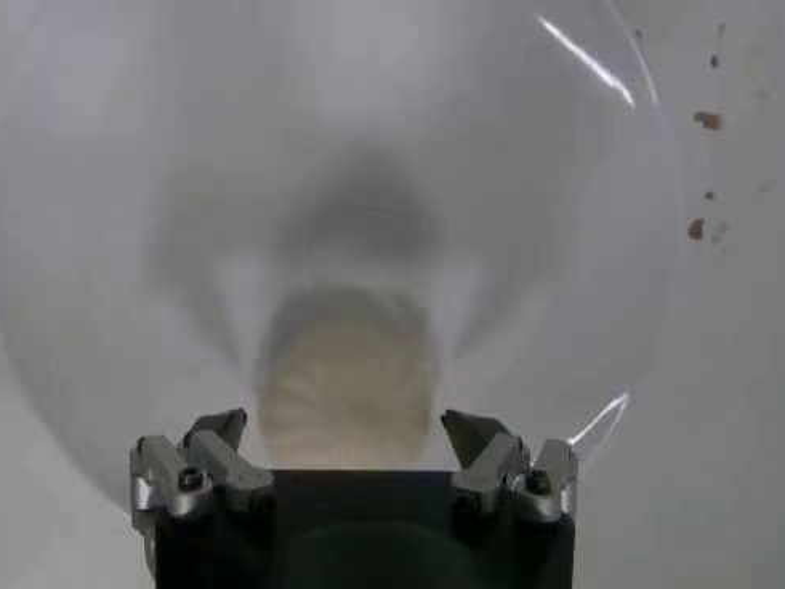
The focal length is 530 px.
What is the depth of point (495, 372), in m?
0.266
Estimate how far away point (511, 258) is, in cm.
26.3
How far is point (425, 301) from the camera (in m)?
0.262
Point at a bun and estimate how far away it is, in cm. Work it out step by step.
Position in the image: (348, 376)
Edge pixels: (260, 377), (435, 380)
Span in the image = √((435 - 260)² + (380 - 377)²) = 175 px
Actual span ≈ 8.6 cm
Depth = focal length × actual span / span in the image = 530 × 8.6 / 175 = 26.0 cm
